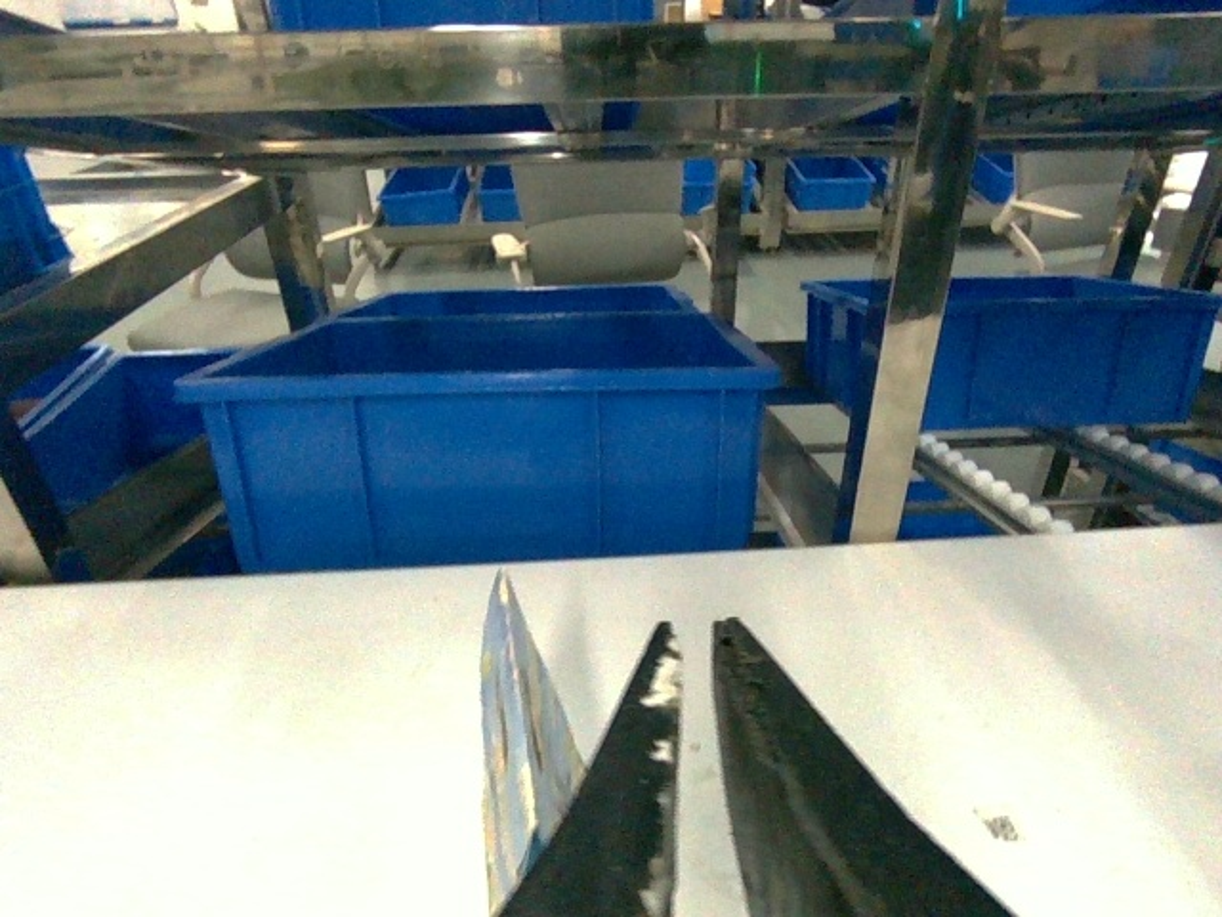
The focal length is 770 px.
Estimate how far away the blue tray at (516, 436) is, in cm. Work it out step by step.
True span ~ 43.6 cm
Opposite edges: (211, 450), (759, 425)
Span in the image = sqrt((759 - 211)**2 + (450 - 425)**2) = 549 px
Distance from the camera = focal length * true span / span in the image = 770 * 43.6 / 549 = 61.2 cm
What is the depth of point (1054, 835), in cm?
38.1
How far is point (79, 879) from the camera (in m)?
0.369
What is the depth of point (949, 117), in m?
0.438
